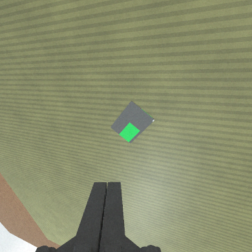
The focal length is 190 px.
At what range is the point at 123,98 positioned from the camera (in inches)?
13.80

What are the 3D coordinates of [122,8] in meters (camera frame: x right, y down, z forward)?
(-0.006, -0.160, 0.267)

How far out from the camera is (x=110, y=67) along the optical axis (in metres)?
0.325

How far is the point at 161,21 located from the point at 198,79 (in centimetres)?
9.4

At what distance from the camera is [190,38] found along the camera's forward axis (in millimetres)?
255

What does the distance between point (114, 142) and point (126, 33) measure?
0.729ft

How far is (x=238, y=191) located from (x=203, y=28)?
0.291 meters

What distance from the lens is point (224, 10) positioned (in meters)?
0.226

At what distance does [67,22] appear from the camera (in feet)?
1.016

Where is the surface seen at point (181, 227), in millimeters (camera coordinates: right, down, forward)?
(142, 261, 505)

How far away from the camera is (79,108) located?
40.9cm

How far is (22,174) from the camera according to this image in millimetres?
744

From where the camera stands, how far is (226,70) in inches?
10.24

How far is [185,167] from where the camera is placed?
38.4cm

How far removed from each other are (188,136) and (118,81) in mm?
153

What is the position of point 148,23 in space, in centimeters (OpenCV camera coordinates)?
(3.0, -13.8, 26.5)
